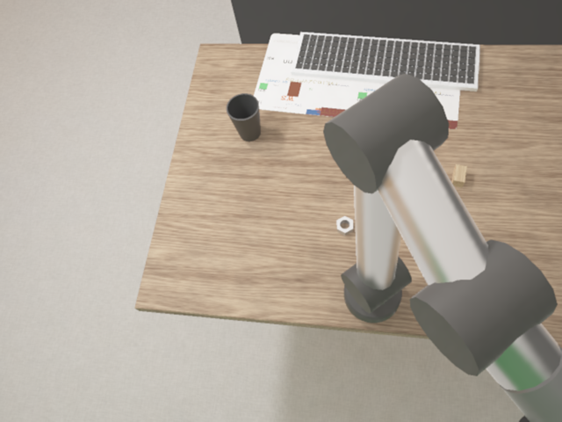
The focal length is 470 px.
distance from the keyboard at pixel (387,60) to the block at pixel (459,176)? Give it in millimetres.
Answer:
Looks like 347 millimetres.
distance camera the cup at pixel (244,110)
Give it in millimetres.
Answer:
It's about 1071 millimetres away.
Quick one: depth of the keyboard at pixel (387,60)? Give it in millimetres.
Answer:
Estimated at 1126 millimetres.
Not the pixel distance, the real one: how far is pixel (367,290) from the cup at pixel (244,110)? Give it in millimetres.
Answer:
Straight line: 520 millimetres.
What distance is there between pixel (198,365) and pixel (12,295)? Give it in millimetres.
Answer:
About 808 millimetres apart.
